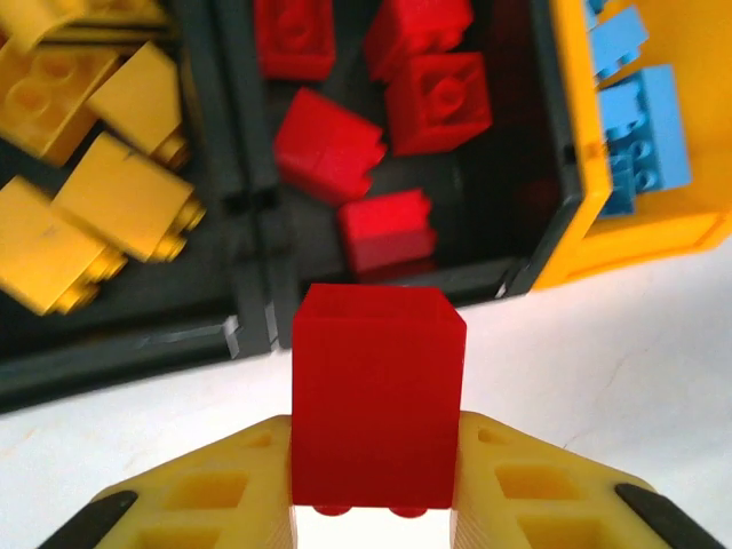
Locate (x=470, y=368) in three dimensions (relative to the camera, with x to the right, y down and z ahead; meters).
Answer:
(0.056, 0.051, 0.243)

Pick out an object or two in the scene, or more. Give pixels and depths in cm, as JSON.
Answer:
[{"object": "yellow-orange bin", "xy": [641, 235], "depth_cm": 21.9}]

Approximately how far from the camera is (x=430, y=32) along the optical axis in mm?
185

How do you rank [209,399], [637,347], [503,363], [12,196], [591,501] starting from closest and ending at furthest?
1. [591,501]
2. [12,196]
3. [209,399]
4. [503,363]
5. [637,347]

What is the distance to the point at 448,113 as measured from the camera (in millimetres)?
195

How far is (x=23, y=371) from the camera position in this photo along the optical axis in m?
0.155

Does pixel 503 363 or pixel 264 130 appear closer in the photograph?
pixel 264 130

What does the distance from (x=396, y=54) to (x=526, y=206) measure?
88 mm

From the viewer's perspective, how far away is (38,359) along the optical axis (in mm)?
154

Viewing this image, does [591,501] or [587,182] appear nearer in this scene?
[591,501]

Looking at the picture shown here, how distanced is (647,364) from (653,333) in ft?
0.063

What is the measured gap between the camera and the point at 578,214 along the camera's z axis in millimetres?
175

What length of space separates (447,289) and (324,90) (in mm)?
114

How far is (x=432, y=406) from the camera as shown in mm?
78

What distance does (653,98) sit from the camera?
0.759ft

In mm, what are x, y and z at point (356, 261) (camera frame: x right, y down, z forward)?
(-5, -6, 207)

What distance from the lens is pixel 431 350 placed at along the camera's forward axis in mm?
76

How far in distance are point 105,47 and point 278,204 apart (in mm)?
101
